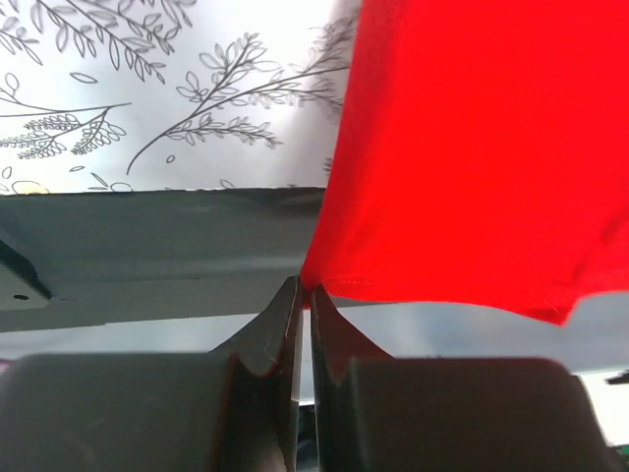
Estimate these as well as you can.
how far away is point column 114, row 159 from the camera in this shot
Round it. Don't use digits. -> Twelve centimetres
Of point column 48, row 281 and point column 57, row 420, is the latter farther from the camera? True or false? -> False
distance from camera to point column 137, row 286? Round it. Don't use digits. -> Twenty centimetres
Distance of point column 488, row 155 from camera < 7 centimetres? True or false? -> False
Distance of point column 486, row 109 from the lens? Round it. Don't use digits. -> Eleven centimetres
